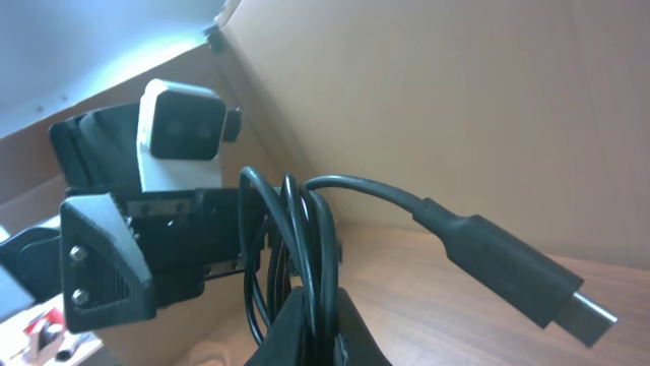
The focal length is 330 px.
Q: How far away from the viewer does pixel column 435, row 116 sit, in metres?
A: The depth of pixel column 435, row 116 is 0.629 m.
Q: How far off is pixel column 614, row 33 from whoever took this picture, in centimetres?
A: Looking through the camera, pixel column 614, row 33 is about 37.3 cm away.
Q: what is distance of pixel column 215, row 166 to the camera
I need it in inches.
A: Pixel column 215, row 166 is at a depth of 8.8 in.
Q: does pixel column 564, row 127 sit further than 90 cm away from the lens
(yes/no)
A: No
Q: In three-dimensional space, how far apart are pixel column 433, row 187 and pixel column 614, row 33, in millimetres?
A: The distance from pixel column 433, row 187 to pixel column 614, row 33 is 423 mm.
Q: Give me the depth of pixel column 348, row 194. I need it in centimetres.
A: The range from the camera to pixel column 348, row 194 is 107.9 cm.
